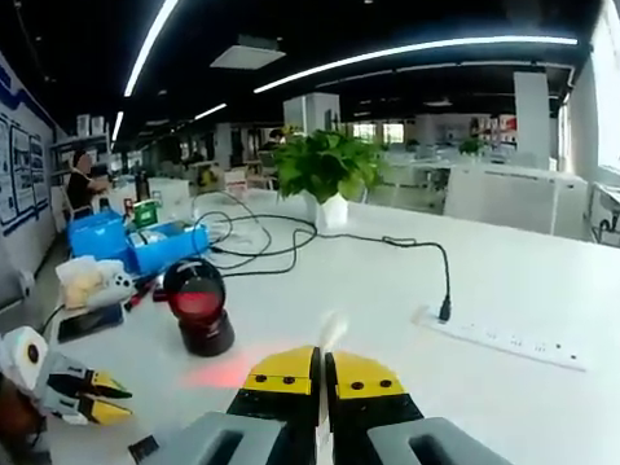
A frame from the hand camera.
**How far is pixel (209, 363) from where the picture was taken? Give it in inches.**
13.4 in

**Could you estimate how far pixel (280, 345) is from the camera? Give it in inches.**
14.8 in

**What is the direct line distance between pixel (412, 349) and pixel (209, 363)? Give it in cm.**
28.4 cm

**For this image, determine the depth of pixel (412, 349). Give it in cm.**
33.8 cm

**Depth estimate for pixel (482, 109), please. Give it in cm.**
408.8 cm

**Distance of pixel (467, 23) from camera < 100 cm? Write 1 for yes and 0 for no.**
0

